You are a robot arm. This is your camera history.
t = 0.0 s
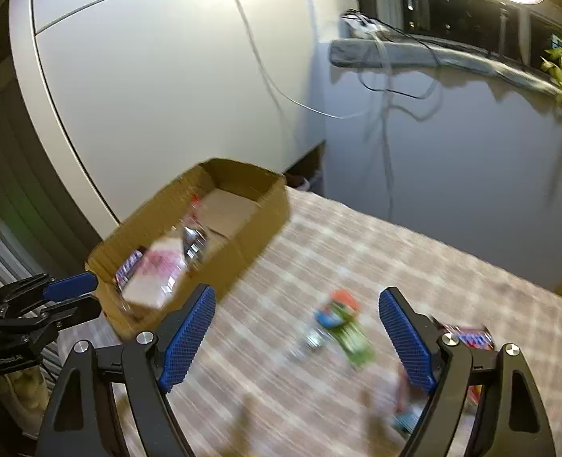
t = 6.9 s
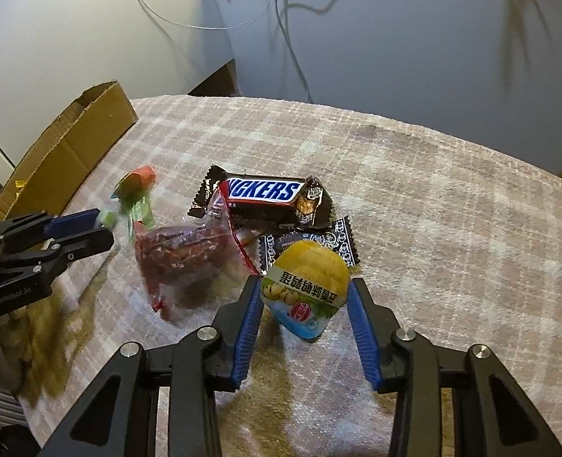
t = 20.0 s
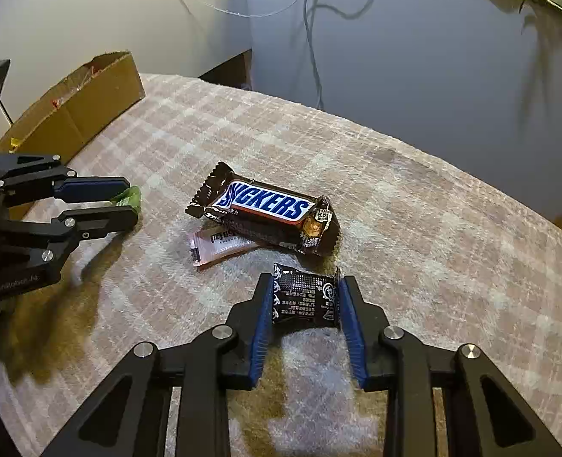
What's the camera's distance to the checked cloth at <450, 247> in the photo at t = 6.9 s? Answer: ~0.122m
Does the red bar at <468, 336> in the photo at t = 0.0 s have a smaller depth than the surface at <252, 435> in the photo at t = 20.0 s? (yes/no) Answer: No
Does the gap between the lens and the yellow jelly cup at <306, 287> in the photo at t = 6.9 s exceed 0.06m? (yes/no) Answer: Yes
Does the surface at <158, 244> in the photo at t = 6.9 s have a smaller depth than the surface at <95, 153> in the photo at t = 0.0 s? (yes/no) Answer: Yes
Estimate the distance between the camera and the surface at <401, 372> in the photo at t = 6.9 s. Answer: ~0.062m
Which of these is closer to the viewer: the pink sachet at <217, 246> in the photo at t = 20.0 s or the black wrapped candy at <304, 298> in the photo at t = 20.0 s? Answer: The black wrapped candy
